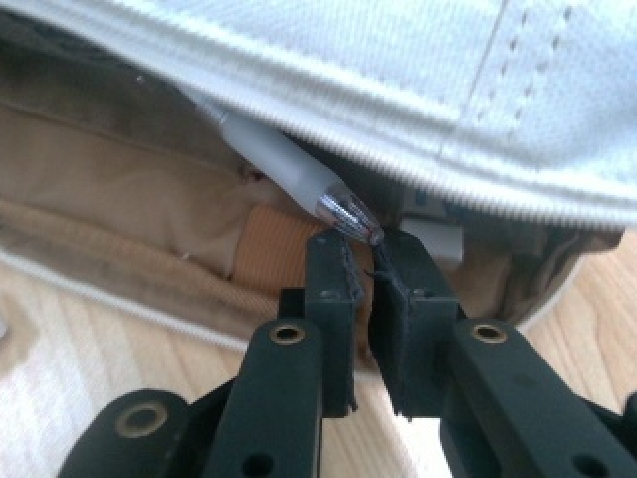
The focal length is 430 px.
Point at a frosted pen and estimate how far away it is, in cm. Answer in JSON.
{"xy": [289, 170], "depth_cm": 10.9}
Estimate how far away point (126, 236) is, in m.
0.135
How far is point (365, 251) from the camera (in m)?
0.109
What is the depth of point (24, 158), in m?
0.147
